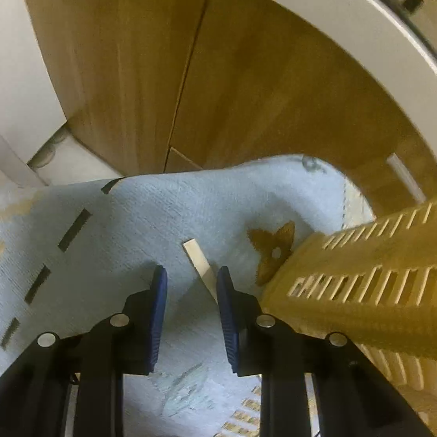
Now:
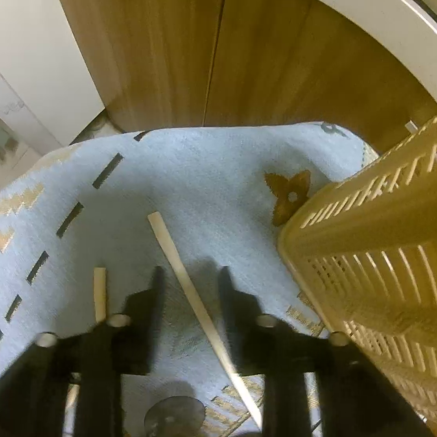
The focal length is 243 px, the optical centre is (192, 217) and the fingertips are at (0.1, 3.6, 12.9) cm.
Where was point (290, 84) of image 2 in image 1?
[268, 112]
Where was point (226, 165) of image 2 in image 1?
[206, 225]
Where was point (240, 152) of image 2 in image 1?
[221, 210]
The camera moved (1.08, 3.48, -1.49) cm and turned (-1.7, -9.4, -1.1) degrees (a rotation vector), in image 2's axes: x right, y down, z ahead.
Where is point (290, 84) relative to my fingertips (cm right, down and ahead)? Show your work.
In image 1: (268, 112)
Lens distortion: too large to triangulate
Estimated depth ≈ 23.3 cm
Right of the camera ≈ 11.3 cm
Down from the camera ≈ -15.3 cm
Offset = (right, down, depth) - fingertips = (11.3, -15.3, 23.3) - (0.1, 3.6, 12.9) = (11.2, -18.9, 10.4) cm
Is that point where the fingertips would close? no
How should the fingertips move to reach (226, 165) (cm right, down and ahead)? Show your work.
In image 1: (206, 225)
Lens distortion: small
Corrected for the turn = (206, 225) rotated by (1.7, 9.4, 1.1) degrees = (247, 219)
Parallax in y = 219 - 165 = 54 px
Pixels from centre = 219 - 217 = 2 px
Depth = (focal length × move down - pixels from centre × move ahead) / parallax = (243 × 3.48 - 2 × (-1.49)) / 54 = (845.64 - (-2.98)) / 54 = 848.62 / 54 = 15.7 cm
Right of the camera ≈ 2.3 cm
Down from the camera ≈ -3.5 cm
Offset = (right, down, depth) - fingertips = (2.3, -3.5, 15.7) - (0.1, 3.6, 12.9) = (2.2, -7.1, 2.8) cm
Is that point where the fingertips would close? no
